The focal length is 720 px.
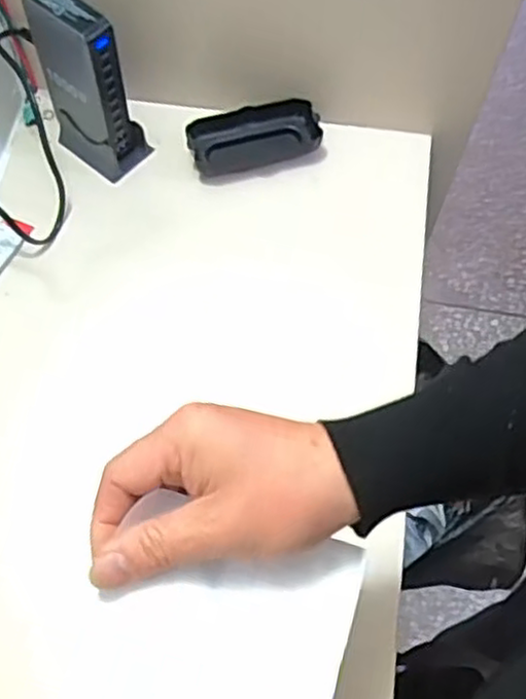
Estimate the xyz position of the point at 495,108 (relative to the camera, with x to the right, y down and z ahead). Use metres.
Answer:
(0.575, -0.598, 1.845)

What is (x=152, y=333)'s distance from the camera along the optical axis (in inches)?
24.57

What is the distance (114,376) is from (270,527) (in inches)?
12.88

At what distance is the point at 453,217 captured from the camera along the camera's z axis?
1.681m

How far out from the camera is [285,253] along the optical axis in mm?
667

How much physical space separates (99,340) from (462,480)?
355 millimetres

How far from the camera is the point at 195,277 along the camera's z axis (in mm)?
641

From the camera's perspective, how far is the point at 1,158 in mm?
628

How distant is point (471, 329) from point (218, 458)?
1343 millimetres

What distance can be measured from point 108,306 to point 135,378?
0.065 metres

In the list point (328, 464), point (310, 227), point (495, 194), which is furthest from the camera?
point (495, 194)

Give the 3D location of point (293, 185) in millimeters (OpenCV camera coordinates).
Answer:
(27, -146, 651)

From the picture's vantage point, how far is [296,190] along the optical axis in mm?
653

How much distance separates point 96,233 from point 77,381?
125 millimetres

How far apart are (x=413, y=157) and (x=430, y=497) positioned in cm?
41.7

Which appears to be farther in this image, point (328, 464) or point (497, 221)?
point (497, 221)

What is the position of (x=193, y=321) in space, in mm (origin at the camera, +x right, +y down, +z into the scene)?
(-62, -25, 640)

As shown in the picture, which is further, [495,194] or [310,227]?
[495,194]

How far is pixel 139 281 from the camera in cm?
61.9

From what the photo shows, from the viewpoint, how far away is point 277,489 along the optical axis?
30.3 cm

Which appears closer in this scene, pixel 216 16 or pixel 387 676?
pixel 387 676

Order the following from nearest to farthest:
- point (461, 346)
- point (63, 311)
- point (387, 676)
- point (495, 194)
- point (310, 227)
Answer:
point (387, 676)
point (63, 311)
point (310, 227)
point (461, 346)
point (495, 194)

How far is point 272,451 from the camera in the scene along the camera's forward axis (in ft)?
1.016
